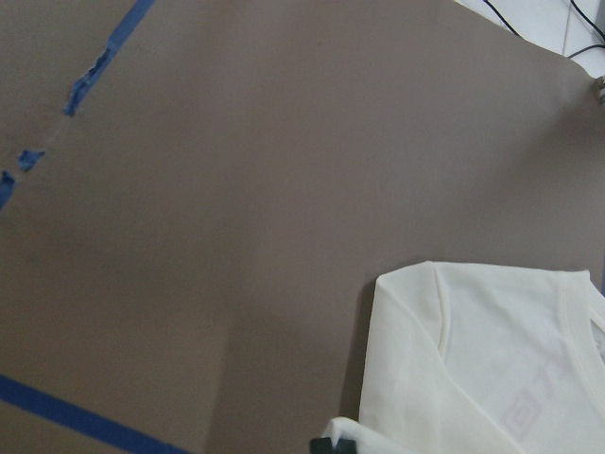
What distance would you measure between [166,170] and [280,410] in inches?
6.10

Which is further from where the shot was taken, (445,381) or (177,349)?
(445,381)

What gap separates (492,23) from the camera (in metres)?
0.394

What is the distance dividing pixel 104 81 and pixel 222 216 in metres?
0.114

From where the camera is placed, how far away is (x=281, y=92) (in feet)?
1.015

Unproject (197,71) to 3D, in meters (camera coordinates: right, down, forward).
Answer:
(-0.071, -0.107, 0.297)

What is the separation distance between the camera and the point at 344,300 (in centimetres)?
27.3

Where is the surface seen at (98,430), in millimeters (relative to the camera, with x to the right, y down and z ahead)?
(-101, 99, 216)

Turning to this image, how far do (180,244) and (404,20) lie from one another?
0.263 meters

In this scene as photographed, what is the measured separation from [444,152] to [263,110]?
13.9 cm

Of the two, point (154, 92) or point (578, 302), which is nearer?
point (154, 92)

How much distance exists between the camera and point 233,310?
0.829 feet

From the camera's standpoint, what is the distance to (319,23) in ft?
1.113

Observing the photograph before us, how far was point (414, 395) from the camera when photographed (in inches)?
10.37

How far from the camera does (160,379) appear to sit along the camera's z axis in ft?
0.757

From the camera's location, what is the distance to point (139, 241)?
251 mm

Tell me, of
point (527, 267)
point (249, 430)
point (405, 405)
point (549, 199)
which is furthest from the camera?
point (549, 199)

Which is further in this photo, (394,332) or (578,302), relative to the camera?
(578,302)

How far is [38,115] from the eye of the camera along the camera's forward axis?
25.8cm

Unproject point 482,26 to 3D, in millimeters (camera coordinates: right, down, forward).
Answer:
(159, -179, 388)

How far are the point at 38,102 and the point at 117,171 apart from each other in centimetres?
6.3

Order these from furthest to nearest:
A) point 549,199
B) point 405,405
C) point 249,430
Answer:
1. point 549,199
2. point 405,405
3. point 249,430

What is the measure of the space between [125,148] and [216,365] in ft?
0.457
